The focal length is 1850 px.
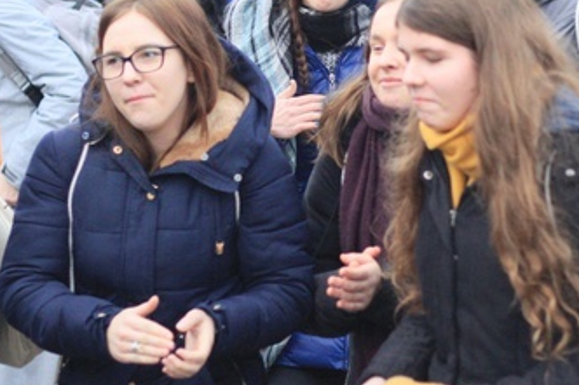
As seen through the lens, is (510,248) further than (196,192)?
No

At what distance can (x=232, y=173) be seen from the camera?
4.14 meters

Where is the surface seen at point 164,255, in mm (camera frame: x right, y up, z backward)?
(-274, -138, -4109)

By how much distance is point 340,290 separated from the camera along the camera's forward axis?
4.00 meters

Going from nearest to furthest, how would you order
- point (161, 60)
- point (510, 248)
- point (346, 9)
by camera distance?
point (510, 248) → point (161, 60) → point (346, 9)

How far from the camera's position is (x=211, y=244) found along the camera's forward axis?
4.13m

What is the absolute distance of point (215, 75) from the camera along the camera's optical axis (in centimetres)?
423

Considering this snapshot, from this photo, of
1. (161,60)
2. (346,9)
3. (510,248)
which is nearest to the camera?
(510,248)

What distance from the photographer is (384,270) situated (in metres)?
4.02

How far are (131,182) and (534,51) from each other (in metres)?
1.13

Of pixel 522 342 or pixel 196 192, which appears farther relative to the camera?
pixel 196 192

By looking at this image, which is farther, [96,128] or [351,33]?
[351,33]

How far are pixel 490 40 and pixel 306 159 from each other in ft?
5.60

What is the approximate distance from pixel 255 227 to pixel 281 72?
1.00m

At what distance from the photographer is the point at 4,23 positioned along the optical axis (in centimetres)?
594

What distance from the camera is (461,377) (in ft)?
11.2

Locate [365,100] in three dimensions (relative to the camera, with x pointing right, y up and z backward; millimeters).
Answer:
(176, 214, -4288)

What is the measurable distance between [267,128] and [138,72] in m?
0.34

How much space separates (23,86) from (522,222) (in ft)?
10.1

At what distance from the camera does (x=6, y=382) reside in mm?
6062

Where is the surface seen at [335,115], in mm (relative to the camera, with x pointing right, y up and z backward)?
(109, 182, -4383)

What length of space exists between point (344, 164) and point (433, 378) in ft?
3.17

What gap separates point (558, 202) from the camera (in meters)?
3.27
